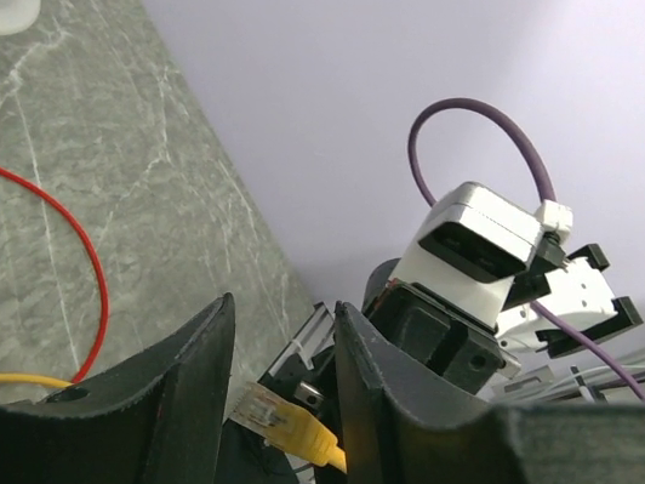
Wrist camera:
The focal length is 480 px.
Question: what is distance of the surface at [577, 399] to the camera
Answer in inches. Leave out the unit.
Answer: 28.9

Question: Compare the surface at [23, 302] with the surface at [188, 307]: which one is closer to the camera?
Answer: surface at [23, 302]

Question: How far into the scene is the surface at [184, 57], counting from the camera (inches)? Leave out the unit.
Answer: 33.4

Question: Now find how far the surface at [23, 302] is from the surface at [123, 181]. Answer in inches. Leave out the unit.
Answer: 8.5

